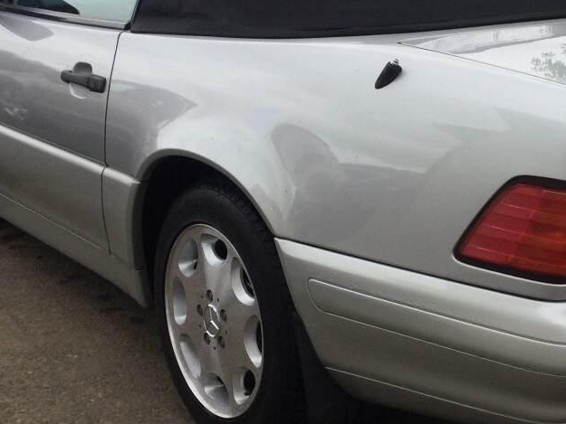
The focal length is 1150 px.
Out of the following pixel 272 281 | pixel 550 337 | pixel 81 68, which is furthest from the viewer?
pixel 81 68

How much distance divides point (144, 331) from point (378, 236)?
159 cm

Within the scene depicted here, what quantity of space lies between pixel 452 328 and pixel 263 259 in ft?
1.81

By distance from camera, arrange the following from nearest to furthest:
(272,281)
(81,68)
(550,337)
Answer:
(550,337) < (272,281) < (81,68)

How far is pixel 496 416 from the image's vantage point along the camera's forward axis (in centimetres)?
229

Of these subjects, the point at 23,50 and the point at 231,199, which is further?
the point at 23,50

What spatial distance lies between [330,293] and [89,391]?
1.17 meters

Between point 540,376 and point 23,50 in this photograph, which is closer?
point 540,376

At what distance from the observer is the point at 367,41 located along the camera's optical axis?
262 cm

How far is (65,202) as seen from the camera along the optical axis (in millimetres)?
3508

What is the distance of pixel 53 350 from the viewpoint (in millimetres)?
3661

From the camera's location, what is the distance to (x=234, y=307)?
283cm

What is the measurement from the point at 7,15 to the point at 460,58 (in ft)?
6.65

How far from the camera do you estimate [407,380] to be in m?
2.40

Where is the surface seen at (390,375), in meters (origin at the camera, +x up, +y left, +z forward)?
(-0.35, -0.23, 2.43)

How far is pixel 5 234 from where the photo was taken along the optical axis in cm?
476

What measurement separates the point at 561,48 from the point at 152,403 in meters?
1.55

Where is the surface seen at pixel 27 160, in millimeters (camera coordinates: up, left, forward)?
(163, 791, 3670)

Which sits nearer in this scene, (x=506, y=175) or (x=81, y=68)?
(x=506, y=175)

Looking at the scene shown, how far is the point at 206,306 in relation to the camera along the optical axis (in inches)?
116

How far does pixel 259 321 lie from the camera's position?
109 inches

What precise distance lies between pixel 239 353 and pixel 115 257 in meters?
0.64

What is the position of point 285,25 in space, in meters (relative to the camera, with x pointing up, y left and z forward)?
(0.46, -0.01, 2.82)
